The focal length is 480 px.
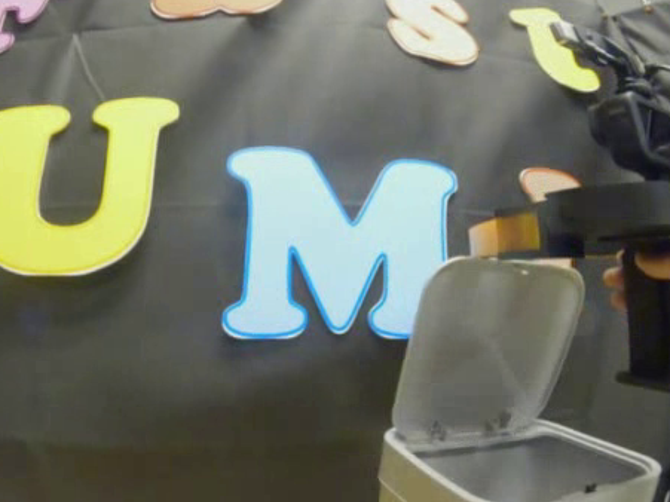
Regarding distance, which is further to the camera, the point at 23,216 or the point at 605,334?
the point at 605,334

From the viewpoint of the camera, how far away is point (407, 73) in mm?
836

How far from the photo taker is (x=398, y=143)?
793mm

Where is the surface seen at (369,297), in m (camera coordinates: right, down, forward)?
(0.054, 0.081, 0.732)

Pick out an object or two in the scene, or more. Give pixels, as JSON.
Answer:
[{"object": "lid-up bin", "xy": [513, 493]}]

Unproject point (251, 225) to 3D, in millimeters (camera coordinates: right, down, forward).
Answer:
(-121, -45, 694)

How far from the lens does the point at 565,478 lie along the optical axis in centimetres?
40.5

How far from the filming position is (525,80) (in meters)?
0.870

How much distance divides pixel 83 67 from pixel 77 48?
0.181ft

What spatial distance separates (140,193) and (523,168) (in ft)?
2.182

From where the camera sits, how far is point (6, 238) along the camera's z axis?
0.592m

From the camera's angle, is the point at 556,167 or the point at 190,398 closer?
the point at 190,398

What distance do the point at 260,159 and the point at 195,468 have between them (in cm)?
54.9

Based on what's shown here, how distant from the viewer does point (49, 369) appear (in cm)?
58.5

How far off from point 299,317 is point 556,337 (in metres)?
0.372

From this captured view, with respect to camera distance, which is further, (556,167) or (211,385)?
(556,167)

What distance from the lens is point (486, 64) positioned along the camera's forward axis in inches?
33.93

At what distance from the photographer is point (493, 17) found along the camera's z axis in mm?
892
